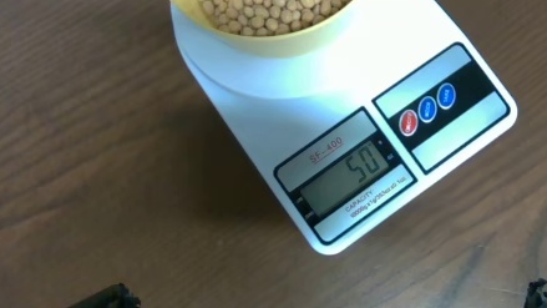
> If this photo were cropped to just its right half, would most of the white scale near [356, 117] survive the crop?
yes
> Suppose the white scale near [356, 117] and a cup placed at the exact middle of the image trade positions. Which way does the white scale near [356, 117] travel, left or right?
left
